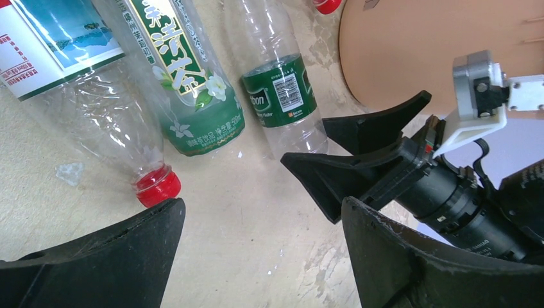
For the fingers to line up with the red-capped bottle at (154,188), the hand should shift 3 in left.
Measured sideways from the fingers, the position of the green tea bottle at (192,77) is 2 in left.
